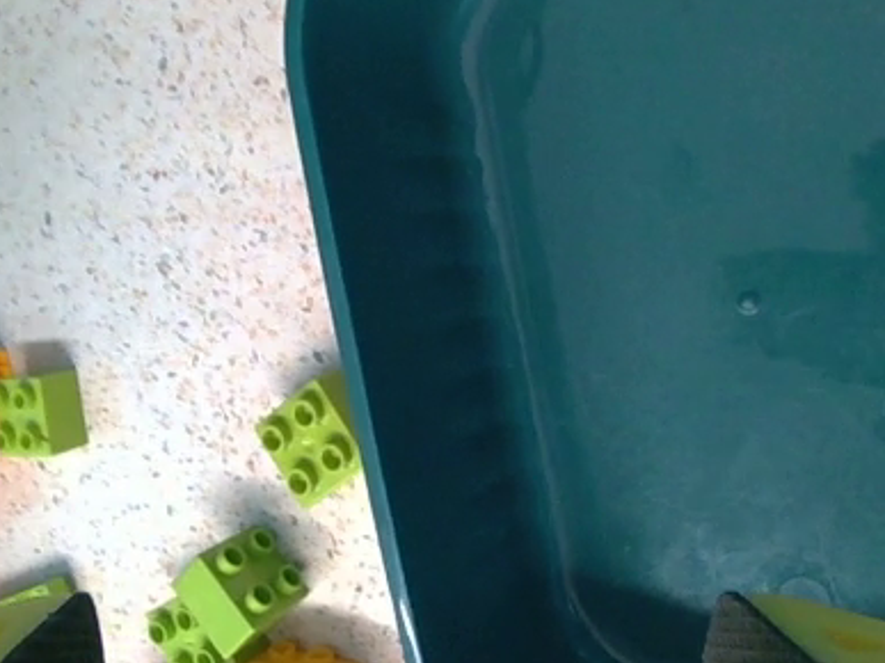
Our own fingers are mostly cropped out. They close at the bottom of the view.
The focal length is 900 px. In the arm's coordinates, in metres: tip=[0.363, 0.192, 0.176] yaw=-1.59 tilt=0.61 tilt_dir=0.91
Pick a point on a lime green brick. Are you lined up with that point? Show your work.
Lime green brick: pixel (307, 435)
Where the gripper would land, going straight down: (706, 376)
Offset right in the image ≈ -0.117 m
Offset up in the image ≈ -0.026 m
Image right, in the arm's axes = (cos(yaw), sin(yaw)) = (cos(-1.59), sin(-1.59)) = (-0.019, -1.000)
Image up, in the arm's axes = (-sin(yaw), cos(yaw)) = (1.000, -0.019)
Move = offset right × image right + offset up × image up = -0.117 × (-0.019, -1.000) + (-0.026) × (1.000, -0.019) = (-0.024, 0.117) m
New position = tip + move = (0.363, 0.192) + (-0.024, 0.117) = (0.339, 0.309) m
Distance to move = √((-0.024)² + 0.117²) = 0.119 m
Lined up (within 0.02 m)? 0.119 ≥ 0.02, so no
